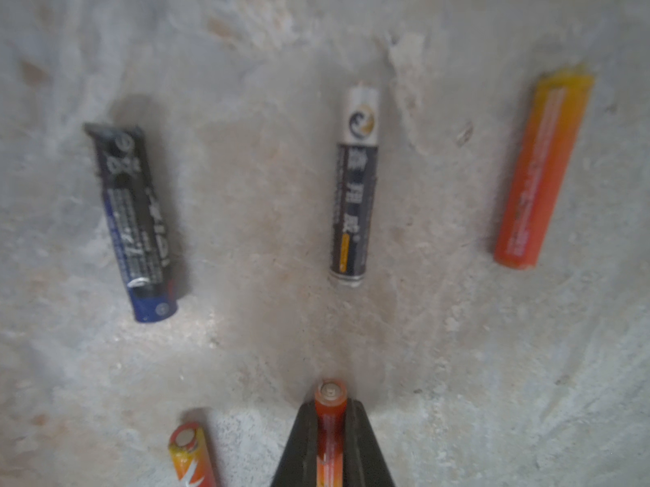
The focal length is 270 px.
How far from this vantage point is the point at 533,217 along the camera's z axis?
0.069 metres

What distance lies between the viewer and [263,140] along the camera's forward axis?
67 millimetres

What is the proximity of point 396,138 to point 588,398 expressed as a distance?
0.125 metres

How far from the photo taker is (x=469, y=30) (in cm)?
6.3

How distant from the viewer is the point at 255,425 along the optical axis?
9.5cm

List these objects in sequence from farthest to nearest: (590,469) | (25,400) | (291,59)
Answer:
(590,469) → (25,400) → (291,59)

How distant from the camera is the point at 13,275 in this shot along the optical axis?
7.2 centimetres

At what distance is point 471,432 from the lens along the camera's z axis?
4.14 inches

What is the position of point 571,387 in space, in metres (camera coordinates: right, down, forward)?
(0.096, 0.052, 0.102)

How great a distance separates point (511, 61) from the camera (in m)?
0.066

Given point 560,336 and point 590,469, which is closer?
point 560,336

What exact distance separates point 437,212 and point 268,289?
0.052m

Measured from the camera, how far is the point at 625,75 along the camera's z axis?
69 mm

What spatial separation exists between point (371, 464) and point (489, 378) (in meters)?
0.060

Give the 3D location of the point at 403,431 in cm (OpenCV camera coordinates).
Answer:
(3.0, 6.8, 10.2)

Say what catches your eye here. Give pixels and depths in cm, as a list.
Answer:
- black-white battery (354, 184): 6.3 cm
- orange battery (542, 169): 6.5 cm
- black-blue battery (132, 218): 6.3 cm

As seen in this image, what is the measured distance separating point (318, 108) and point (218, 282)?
1.97 inches

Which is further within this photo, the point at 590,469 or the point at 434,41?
the point at 590,469
